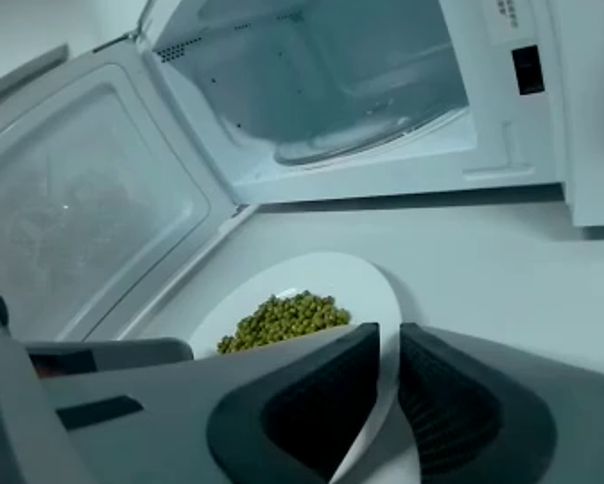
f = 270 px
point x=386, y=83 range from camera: 361 millimeters
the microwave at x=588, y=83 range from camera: 46 millimeters
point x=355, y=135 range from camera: 245 millimeters
